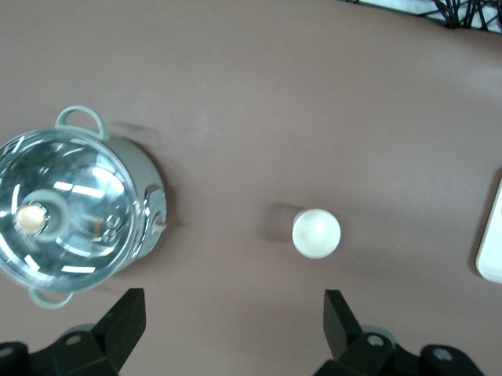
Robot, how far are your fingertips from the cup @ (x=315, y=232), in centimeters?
34.2 centimeters.
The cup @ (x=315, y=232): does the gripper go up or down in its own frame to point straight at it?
Down.
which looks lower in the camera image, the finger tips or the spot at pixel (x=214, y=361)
The spot at pixel (x=214, y=361).
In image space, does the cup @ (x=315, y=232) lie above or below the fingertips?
Above.
